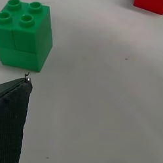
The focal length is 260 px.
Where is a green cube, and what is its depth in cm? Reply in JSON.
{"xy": [22, 35], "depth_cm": 16.2}
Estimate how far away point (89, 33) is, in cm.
22.5
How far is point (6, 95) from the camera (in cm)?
7.8
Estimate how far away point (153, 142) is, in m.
0.157
